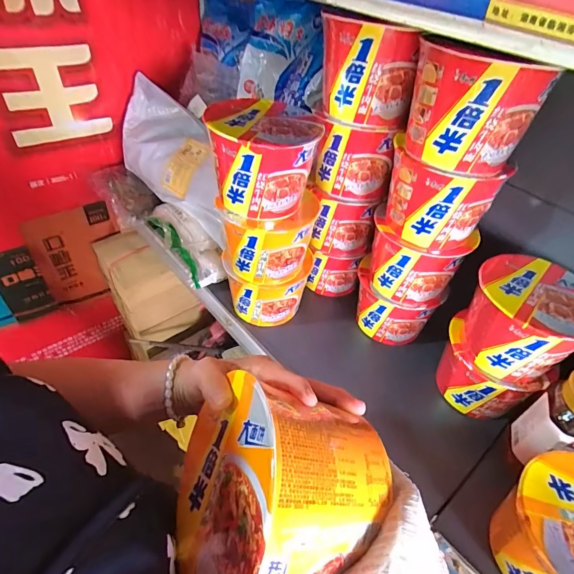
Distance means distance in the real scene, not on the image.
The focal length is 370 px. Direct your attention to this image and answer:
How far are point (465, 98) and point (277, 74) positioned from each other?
0.456m

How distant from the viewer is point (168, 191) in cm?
69.2

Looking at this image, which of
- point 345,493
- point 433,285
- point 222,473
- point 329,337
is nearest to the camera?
point 345,493

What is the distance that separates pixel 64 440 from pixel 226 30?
872 mm

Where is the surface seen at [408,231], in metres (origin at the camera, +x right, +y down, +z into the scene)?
(0.156, -0.070, 0.464)

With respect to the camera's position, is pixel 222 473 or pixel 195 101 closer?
pixel 222 473

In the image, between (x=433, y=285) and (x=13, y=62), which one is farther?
(x=13, y=62)

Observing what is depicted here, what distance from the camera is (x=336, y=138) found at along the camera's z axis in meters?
0.493

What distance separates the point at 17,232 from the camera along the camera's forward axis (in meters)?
0.825

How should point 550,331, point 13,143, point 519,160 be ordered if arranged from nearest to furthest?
point 550,331 < point 519,160 < point 13,143

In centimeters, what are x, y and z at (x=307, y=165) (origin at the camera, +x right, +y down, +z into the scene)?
(2.8, -14.9, 46.5)

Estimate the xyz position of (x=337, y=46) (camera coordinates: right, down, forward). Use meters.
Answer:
(0.059, -0.270, 0.425)

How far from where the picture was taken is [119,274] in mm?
907

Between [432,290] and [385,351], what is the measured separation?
151mm

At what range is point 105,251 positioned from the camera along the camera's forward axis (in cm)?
93.6

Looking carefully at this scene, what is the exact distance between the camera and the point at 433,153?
1.270 ft

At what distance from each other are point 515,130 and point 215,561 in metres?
0.442

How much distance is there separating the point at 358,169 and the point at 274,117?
129 mm

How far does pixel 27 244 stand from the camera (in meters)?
0.851

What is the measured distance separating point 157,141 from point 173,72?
449 mm

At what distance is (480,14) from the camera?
17.9 cm

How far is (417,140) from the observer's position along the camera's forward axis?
398 millimetres

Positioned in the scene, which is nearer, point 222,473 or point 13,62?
point 222,473
